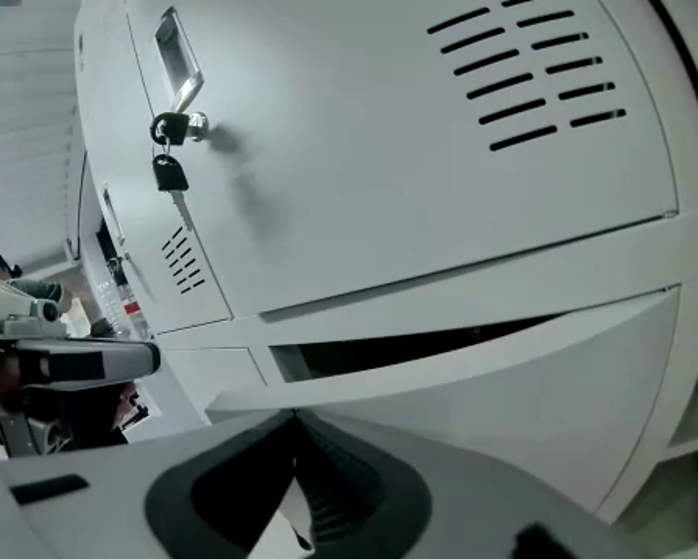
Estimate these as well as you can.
Say how far the spot at pixel (371, 284) is from the spot at pixel (229, 123).
A) 7.0 cm
B) 3.8 cm
C) 12.9 cm
C
What's the camera's distance to the spot at pixel (158, 122)?
A) 9.6 cm
B) 5.9 cm
C) 15.7 cm
D) 25.5 cm
A
closer one? the spot at pixel (371, 284) / the spot at pixel (405, 109)
A) the spot at pixel (405, 109)
B) the spot at pixel (371, 284)
A
If I'm looking through this camera, how far away is the spot at pixel (359, 103)?
A) 5.4 cm
B) 16.6 cm
C) 9.5 cm
C
So how far away from us is the spot at pixel (299, 114) in this picture?
A) 10.5 cm
B) 7.3 cm
C) 14.9 cm
A
what's the real distance the spot at pixel (299, 114) to the spot at pixel (380, 248)
A) 7.9 cm
B) 14.7 cm
C) 4.2 cm
D) 27.3 cm
A
i need the depth for the spot at pixel (380, 248)
A) 11.4 cm
B) 7.8 cm
C) 3.6 cm
D) 5.3 cm
A
How far does the spot at pixel (229, 123) lie from the point of view of this shot?
A) 11.9 cm
B) 21.1 cm
C) 3.7 cm
D) 6.7 cm
A
